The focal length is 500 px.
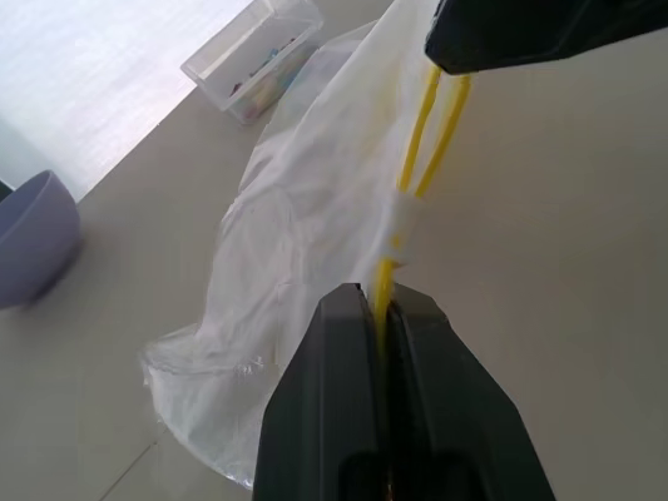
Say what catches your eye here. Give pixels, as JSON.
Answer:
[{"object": "small white slider", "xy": [400, 229]}]

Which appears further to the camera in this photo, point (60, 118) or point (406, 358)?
point (60, 118)

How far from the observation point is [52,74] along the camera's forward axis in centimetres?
67.1

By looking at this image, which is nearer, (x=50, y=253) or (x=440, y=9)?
(x=440, y=9)

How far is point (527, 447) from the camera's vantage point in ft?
0.200

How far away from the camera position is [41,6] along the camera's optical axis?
2.100 feet

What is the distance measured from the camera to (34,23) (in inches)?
25.20

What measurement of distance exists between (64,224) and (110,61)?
15.55 inches

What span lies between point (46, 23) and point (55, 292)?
435mm

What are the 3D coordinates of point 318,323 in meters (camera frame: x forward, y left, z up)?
(0.075, 0.002, -0.011)

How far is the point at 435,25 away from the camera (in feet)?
0.280

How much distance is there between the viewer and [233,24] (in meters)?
0.462

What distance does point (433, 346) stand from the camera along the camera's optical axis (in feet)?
0.231

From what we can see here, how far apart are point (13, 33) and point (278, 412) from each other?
76.2cm

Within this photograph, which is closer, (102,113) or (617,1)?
(617,1)

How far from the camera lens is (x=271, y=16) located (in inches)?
17.95

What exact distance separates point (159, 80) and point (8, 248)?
0.439 metres

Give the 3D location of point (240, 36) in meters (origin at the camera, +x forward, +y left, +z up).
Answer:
(0.470, 0.089, 0.201)
